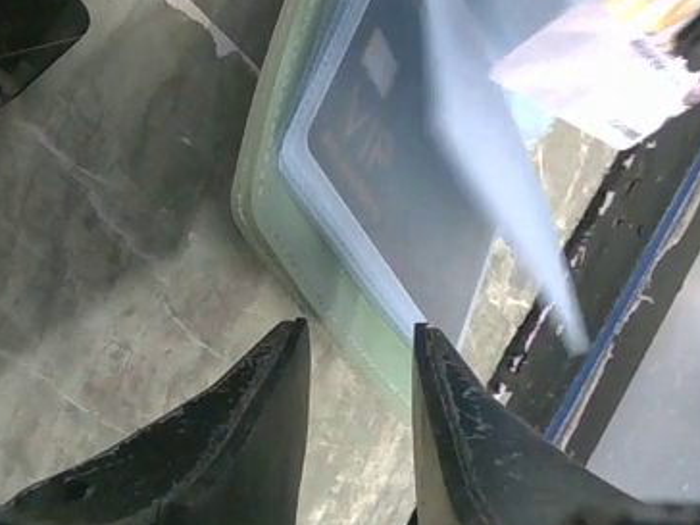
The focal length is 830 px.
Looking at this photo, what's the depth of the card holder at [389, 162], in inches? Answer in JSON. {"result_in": 7.7}
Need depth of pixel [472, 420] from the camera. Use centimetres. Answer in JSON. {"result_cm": 9.7}
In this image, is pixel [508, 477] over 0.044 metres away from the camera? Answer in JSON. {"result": true}
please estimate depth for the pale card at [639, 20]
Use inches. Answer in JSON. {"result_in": 6.1}
